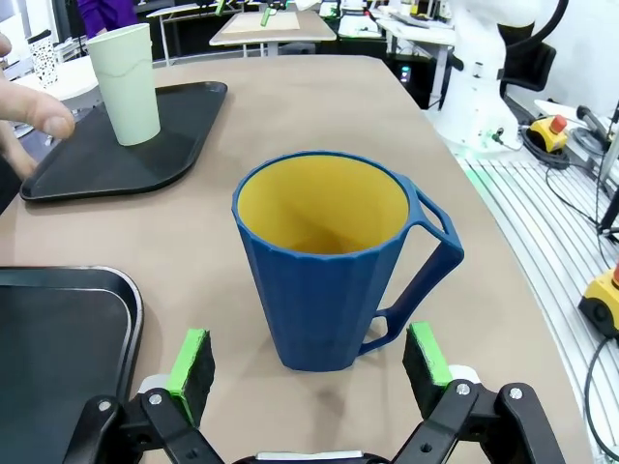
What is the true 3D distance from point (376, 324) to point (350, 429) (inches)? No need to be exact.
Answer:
3 inches
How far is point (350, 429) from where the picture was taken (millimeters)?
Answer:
180 millimeters
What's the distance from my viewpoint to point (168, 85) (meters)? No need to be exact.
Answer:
0.63 meters
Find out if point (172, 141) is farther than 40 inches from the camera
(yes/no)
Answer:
No
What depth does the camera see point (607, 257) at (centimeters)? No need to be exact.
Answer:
46 centimeters
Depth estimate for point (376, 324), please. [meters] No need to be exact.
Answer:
0.24 meters
